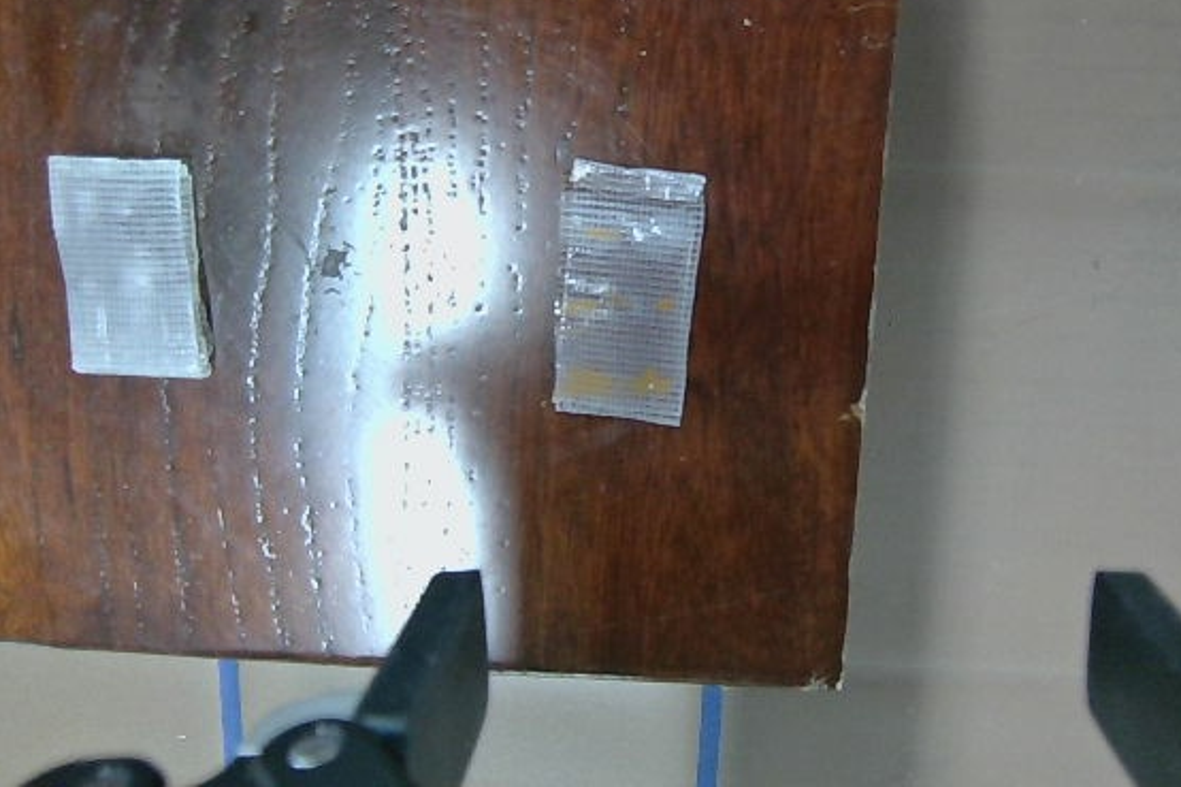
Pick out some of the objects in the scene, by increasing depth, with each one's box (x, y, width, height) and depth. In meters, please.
1. silver tape piece: [47, 156, 164, 222], 0.232 m
2. silver tape piece: [552, 160, 154, 267], 0.233 m

